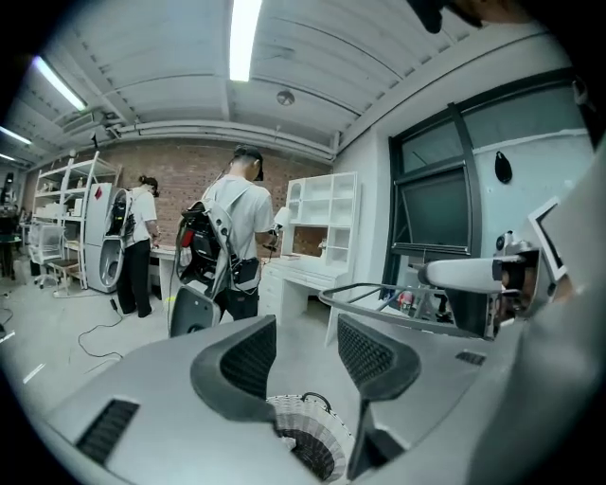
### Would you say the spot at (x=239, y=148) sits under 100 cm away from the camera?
yep

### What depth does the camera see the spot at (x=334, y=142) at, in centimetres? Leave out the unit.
204

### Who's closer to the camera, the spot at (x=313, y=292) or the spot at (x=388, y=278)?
spot at (x=388, y=278)

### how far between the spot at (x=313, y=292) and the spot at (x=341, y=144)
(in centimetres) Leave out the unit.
253

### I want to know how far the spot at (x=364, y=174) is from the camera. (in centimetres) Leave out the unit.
169

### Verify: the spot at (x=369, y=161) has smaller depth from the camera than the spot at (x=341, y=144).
yep

